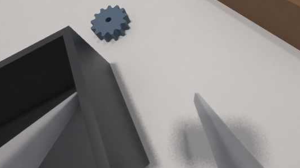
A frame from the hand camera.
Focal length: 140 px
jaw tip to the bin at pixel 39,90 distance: 11.9 cm
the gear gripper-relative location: 4.1 cm to the left, then 3.0 cm up, then 10.8 cm forward
